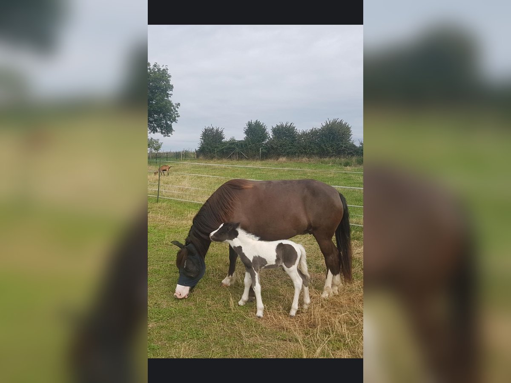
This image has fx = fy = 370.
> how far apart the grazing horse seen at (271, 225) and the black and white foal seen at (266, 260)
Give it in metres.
Around 0.629 metres
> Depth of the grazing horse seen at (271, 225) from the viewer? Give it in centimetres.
Around 427.4 centimetres
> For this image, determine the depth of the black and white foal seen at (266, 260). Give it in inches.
Around 146.8 inches
